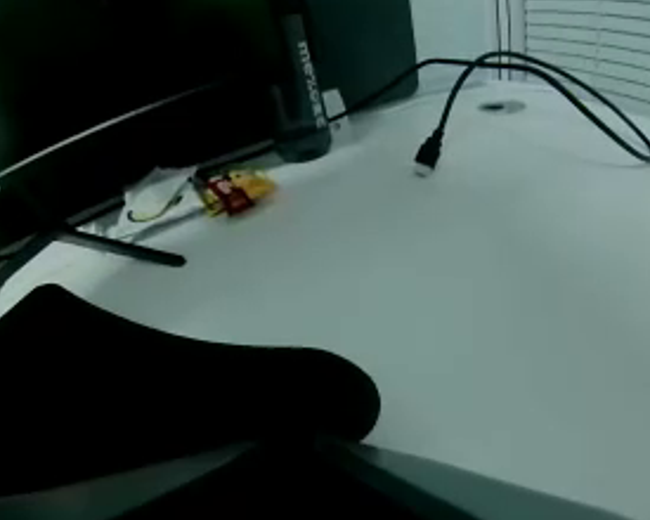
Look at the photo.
How far is pixel column 353, row 270 from me, looking through this camera? [mm] Tell me briefly. Answer: About 238mm from the camera.
Pixel column 547, row 436 is how far from the camera? [mm] Tell me briefly. Answer: Maybe 130mm.
If I drew a straight line from pixel column 547, row 436 to pixel column 313, row 282, how long would it be? [mm] Tell me briefly. Answer: Around 159mm.
